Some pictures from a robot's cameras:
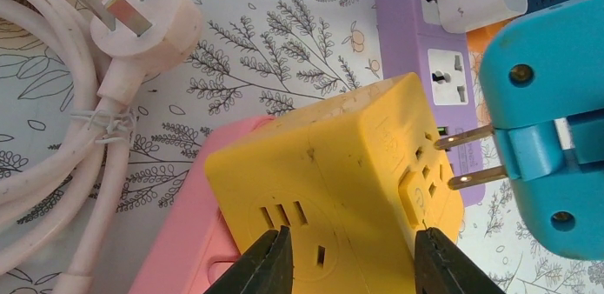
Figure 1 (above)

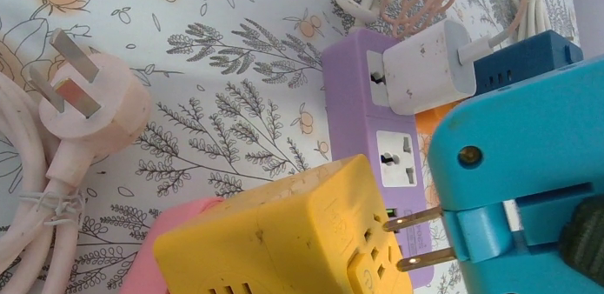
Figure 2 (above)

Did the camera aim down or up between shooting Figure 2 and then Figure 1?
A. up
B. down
B
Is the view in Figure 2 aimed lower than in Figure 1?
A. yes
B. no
B
